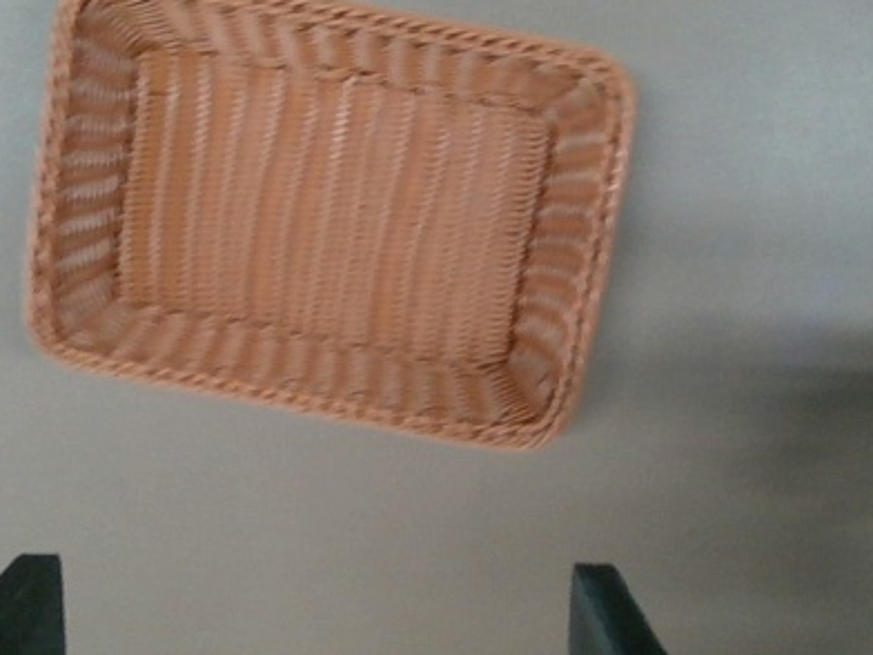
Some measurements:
Q1. Which direction, left or right, aligns the end effector with the yellow woven tray at <317, 206>?
A1. Left.

Q2. How far away along the pointing direction is the yellow woven tray at <317, 206> from the gripper fingertips?
A2. 41.7 centimetres from the fingertips.

Q3. On the wrist camera, does the arm need to shift up or down to be pointed dead at the yellow woven tray at <317, 206>?
A3. Up, in its own frame.

